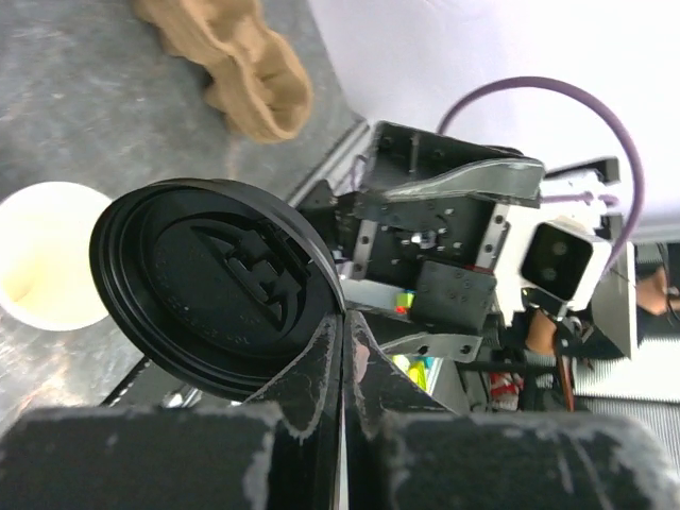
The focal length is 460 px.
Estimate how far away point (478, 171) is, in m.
0.25
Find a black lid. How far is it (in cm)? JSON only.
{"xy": [214, 266], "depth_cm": 16.4}
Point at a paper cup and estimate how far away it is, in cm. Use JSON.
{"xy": [35, 244], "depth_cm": 29.9}
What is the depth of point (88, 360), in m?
0.39
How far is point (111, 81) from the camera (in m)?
0.42
